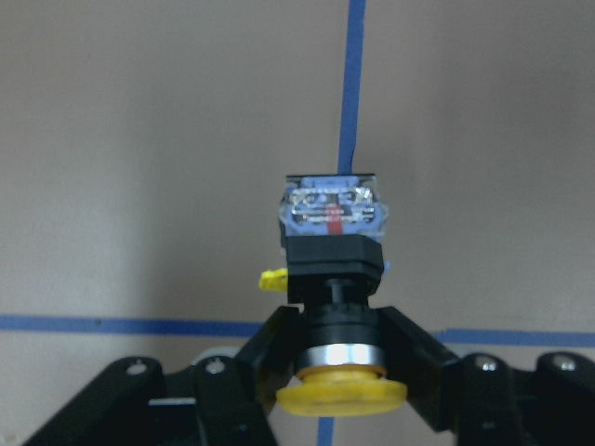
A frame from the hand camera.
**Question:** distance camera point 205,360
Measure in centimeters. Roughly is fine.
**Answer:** I'd say 11 centimeters.

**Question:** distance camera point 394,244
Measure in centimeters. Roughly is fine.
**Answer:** I'd say 26 centimeters.

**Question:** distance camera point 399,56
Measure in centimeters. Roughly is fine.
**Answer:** I'd say 24 centimeters.

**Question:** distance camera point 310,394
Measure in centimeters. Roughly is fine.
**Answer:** I'd say 12 centimeters.

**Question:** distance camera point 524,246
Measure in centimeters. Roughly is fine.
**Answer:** I'd say 27 centimeters.

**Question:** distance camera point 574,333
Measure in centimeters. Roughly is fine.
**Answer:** I'd say 28 centimeters.

